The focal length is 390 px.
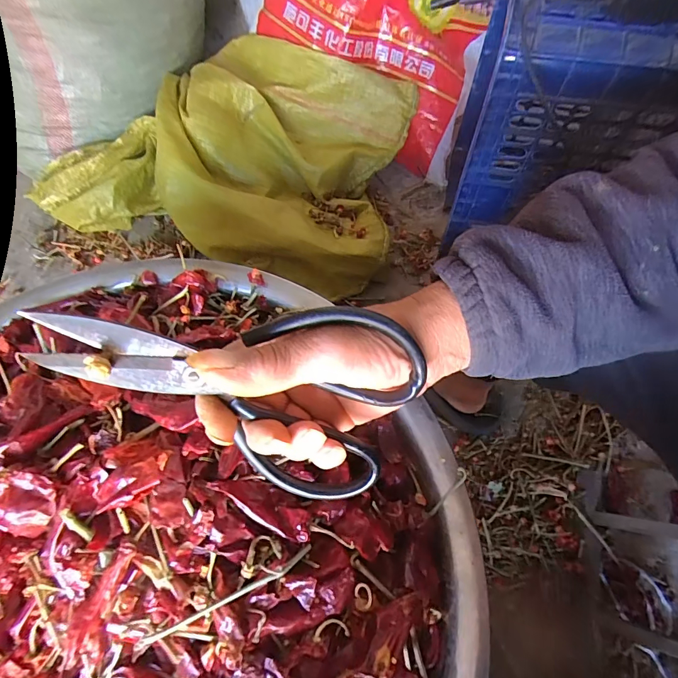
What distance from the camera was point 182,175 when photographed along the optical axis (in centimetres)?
69.4

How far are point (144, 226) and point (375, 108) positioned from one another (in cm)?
55.9

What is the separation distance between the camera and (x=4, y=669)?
33.7cm

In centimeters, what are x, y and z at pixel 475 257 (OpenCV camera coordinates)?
(7.5, -4.5, 21.5)

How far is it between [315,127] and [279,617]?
809mm

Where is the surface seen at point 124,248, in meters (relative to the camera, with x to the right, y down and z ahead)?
(-0.464, -0.197, 0.848)

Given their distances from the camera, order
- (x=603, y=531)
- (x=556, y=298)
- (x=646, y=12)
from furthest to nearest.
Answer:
(x=603, y=531) → (x=646, y=12) → (x=556, y=298)

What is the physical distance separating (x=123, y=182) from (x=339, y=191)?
42.5cm

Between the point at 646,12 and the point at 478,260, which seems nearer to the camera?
the point at 478,260

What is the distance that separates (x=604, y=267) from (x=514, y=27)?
0.335 meters

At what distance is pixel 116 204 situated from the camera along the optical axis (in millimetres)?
761

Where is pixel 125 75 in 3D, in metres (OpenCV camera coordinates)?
(-0.409, -0.504, 0.751)

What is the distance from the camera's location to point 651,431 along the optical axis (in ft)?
1.069

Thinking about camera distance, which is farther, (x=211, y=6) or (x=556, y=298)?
(x=211, y=6)

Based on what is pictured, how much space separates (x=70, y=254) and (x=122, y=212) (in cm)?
18.0

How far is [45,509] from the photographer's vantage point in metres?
0.324

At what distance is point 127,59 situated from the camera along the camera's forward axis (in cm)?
73.6

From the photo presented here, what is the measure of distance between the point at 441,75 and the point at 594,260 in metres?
0.730

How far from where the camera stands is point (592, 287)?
0.208 meters

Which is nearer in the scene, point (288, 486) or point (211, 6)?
point (288, 486)

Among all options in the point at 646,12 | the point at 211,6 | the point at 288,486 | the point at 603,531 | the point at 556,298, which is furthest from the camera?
the point at 211,6

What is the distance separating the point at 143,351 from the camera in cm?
20.5

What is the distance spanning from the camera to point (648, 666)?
0.561 meters
